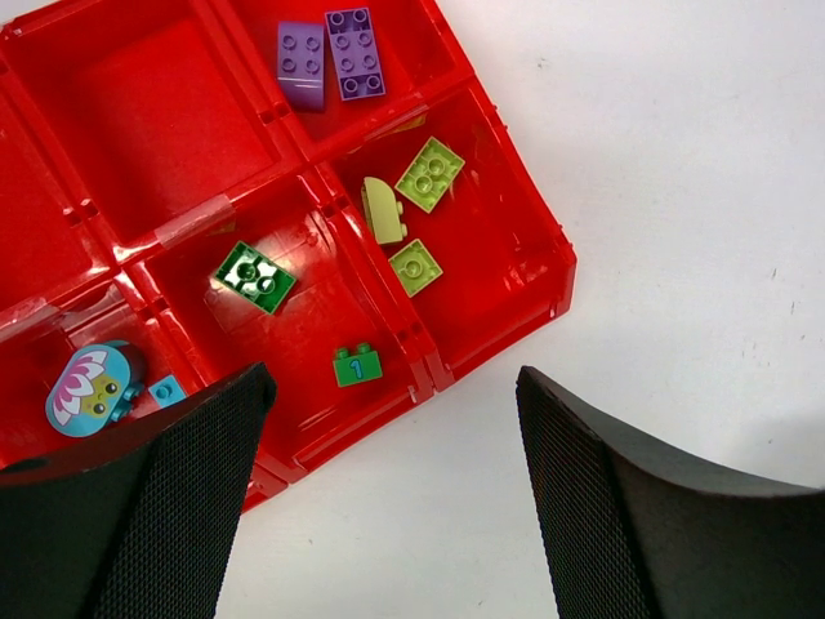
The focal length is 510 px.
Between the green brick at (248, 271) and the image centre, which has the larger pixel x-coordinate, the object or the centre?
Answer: the centre
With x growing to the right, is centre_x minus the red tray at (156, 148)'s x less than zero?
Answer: no
